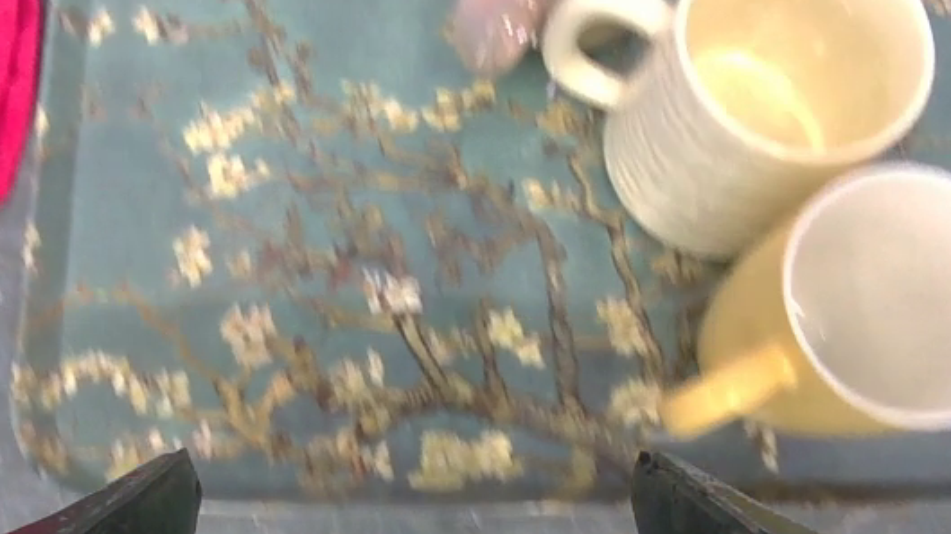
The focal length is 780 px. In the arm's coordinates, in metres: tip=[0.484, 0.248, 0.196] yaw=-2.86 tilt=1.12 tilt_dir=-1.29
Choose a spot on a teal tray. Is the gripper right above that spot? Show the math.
Teal tray: pixel (358, 301)
Going straight down, the gripper lands at: (414, 518)
Offset right in the picture ≈ -0.023 m
Offset up in the picture ≈ 0.092 m
Picture right, in the arm's axes = (cos(yaw), sin(yaw)) = (cos(-2.86), sin(-2.86)) = (-0.961, -0.278)
Picture up, in the arm's axes = (-sin(yaw), cos(yaw)) = (0.278, -0.961)
Move = offset right × picture right + offset up × picture up = -0.023 × (-0.961, -0.278) + 0.092 × (0.278, -0.961) = (0.048, -0.082) m
Goal = tip + move = (0.484, 0.248) + (0.048, -0.082) = (0.532, 0.166) m
Length of the move = √(0.048² + (-0.082)²) = 0.095 m
Lined up (within 0.02 m)? 0.095 ≥ 0.02, so no
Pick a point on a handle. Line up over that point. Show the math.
Handle: pixel (734, 387)
Going straight down, the gripper lands at: (414, 518)
Offset right in the picture ≈ 0.097 m
Offset up in the picture ≈ 0.033 m
Picture right, in the arm's axes = (cos(yaw), sin(yaw)) = (cos(-2.86), sin(-2.86)) = (-0.961, -0.278)
Picture up, in the arm's axes = (-sin(yaw), cos(yaw)) = (0.278, -0.961)
Move = offset right × picture right + offset up × picture up = 0.097 × (-0.961, -0.278) + 0.033 × (0.278, -0.961) = (-0.084, -0.059) m
Goal = tip + move = (0.484, 0.248) + (-0.084, -0.059) = (0.400, 0.189) m
Length of the move = √((-0.084)² + (-0.059)²) = 0.103 m
Lined up already (within 0.02 m)? 0.103 ≥ 0.02, so no
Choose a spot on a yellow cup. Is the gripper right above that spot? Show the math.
Yellow cup: pixel (876, 319)
Going straight down, the gripper lands at: (414, 518)
Offset right in the picture ≈ 0.156 m
Offset up in the picture ≈ 0.062 m
Picture right, in the arm's axes = (cos(yaw), sin(yaw)) = (cos(-2.86), sin(-2.86)) = (-0.961, -0.278)
Picture up, in the arm's axes = (-sin(yaw), cos(yaw)) = (0.278, -0.961)
Move = offset right × picture right + offset up × picture up = 0.156 × (-0.961, -0.278) + 0.062 × (0.278, -0.961) = (-0.133, -0.103) m
Goal = tip + move = (0.484, 0.248) + (-0.133, -0.103) = (0.351, 0.145) m
Length of the move = √((-0.133)² + (-0.103)²) = 0.168 m
Lined up (within 0.02 m)? 0.168 ≥ 0.02, so no
